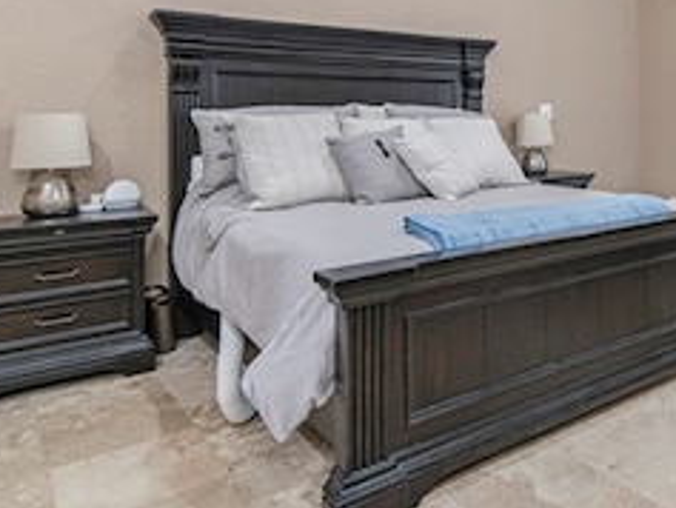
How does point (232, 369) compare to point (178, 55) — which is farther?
point (178, 55)

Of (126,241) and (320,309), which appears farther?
(126,241)

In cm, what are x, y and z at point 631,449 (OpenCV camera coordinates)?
(99, 67, 220)

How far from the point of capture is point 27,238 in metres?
3.20

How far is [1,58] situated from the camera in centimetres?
343

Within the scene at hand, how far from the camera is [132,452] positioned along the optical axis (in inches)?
107

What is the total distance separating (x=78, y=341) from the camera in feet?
11.1

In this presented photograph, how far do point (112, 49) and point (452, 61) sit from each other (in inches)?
76.1

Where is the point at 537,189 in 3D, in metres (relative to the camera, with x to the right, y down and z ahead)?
(1.07, -0.34, 3.45)

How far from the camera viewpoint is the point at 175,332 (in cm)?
377

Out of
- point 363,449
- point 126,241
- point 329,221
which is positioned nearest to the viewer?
point 363,449

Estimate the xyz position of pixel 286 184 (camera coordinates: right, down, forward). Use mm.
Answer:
(-190, -333, 3185)

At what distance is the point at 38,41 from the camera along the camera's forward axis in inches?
137

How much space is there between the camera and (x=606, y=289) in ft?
7.88

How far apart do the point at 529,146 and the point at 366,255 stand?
9.03ft

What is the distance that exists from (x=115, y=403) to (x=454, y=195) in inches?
63.7

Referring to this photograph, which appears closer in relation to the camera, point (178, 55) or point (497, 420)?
point (497, 420)

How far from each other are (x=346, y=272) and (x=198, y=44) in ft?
7.35

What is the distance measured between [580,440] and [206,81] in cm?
260

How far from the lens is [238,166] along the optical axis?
340cm

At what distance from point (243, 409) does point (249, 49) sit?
6.40 ft

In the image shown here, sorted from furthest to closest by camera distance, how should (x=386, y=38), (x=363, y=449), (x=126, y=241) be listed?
(x=386, y=38)
(x=126, y=241)
(x=363, y=449)

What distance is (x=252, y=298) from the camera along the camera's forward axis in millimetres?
2525
